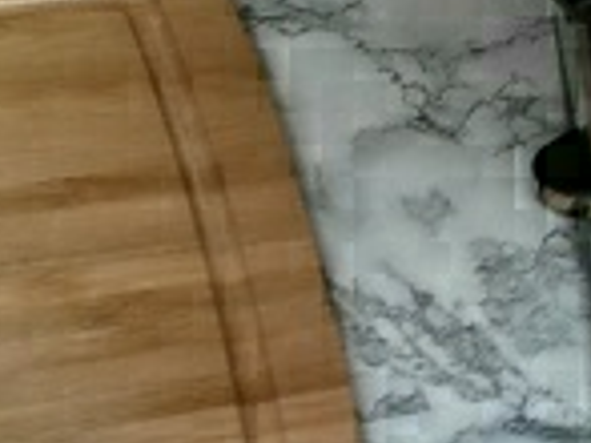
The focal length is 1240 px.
> I'd like the distance from the camera to the spot at pixel (572, 348). Give it in centimetres. A rough figure will do. Return JSON.
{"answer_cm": 31}
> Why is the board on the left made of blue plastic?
It isn't blue plastic; the board is brown and looks like wood.
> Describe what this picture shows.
A blurry close-up shows part of a brown wooden board with a groove near its curved edge, on a white and grey veined surface, with a dark object at the right edge.
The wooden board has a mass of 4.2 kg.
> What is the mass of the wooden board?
4.2 kg
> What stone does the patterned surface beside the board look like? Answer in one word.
Marble
> In this image, is the point @ (572, 171) over 10 cm away from the camera? Return JSON.
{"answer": true}
